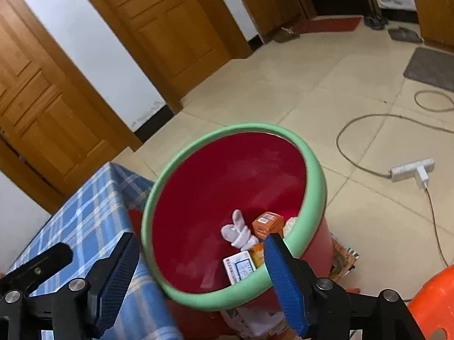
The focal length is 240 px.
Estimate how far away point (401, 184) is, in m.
0.606
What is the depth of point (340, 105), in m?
1.017
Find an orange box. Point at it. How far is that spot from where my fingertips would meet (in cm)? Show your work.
Where the fingertips would meet: pixel (205, 240), depth ≈ 12.9 cm
Orange box: pixel (270, 223), depth ≈ 42.7 cm
Forward = object depth − fingertip depth = 42.7 − 12.9 = 29.8 cm
Right of the fingertips ≈ 12.2 cm
Down from the fingertips ≈ 5.4 cm
Straight-line distance = √(forward² + right² + down²) = √(29.8² + 12.2² + 5.4²) = 32.7 cm
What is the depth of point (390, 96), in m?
0.853
